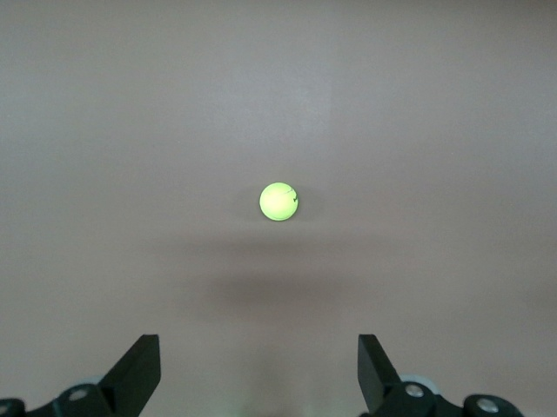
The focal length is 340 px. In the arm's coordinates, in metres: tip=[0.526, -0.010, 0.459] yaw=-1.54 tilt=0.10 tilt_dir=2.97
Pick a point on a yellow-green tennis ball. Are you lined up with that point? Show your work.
Yellow-green tennis ball: at (278, 201)
Spot straight below the gripper: (279, 205)
Error right in the image ~ -0.001 m
Error up in the image ~ 0.006 m
Image right, in the arm's axes = (cos(yaw), sin(yaw)) = (cos(-1.54), sin(-1.54)) = (0.031, -1.000)
Image up, in the arm's axes = (-sin(yaw), cos(yaw)) = (1.000, 0.031)
Move = error right * image right + error up * image up = -0.001 * (0.031, -1.000) + 0.006 * (1.000, 0.031) = (0.006, 0.001) m
Target = tip + move = (0.526, -0.010) + (0.006, 0.001) = (0.532, -0.009) m
Distance to move = sqrt(0.006**2 + 0.001**2) = 0.006 m
Lined up (within 0.02 m)? 0.006 < 0.02, so yes
